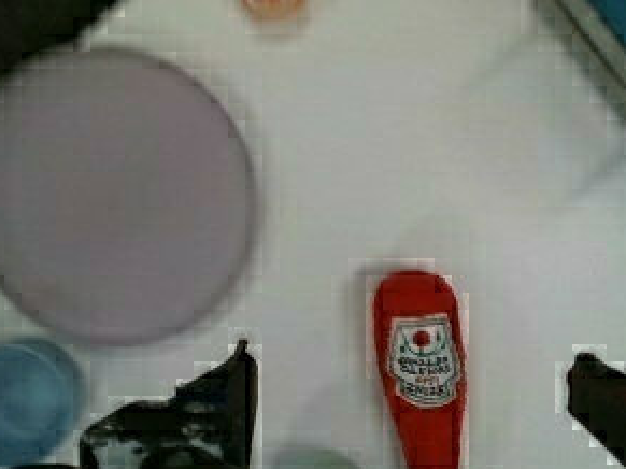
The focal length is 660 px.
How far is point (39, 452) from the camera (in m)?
0.538
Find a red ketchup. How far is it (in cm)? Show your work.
Location: (414, 308)
Opposite edges: (385, 395), (466, 383)
Size in the image = sqrt((466 - 385)^2 + (395 - 383)^2) = 82 px
Physical size: about 6.2 cm
Depth = focal length * physical size / size in the image = 660 * 6.2 / 82 = 49.9 cm
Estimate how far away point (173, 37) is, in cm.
53.0
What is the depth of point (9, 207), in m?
0.512
